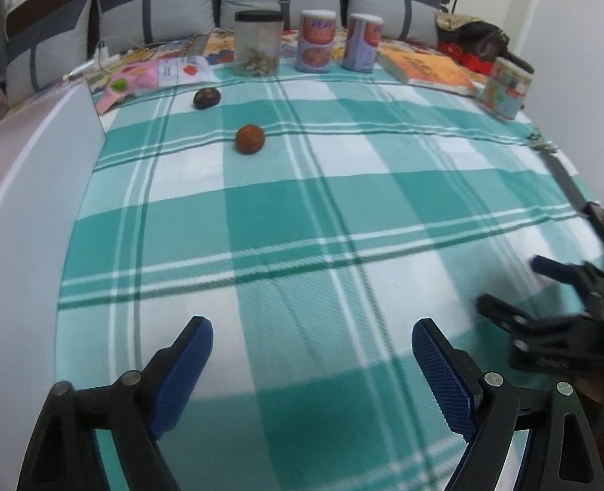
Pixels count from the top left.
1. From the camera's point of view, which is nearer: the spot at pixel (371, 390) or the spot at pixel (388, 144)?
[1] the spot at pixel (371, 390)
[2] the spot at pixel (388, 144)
[1] the spot at pixel (371, 390)
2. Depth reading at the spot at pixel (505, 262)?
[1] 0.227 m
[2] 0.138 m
[1] 0.227 m
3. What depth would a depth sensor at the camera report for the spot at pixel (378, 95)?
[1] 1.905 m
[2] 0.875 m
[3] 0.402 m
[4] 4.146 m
[3] 0.402 m
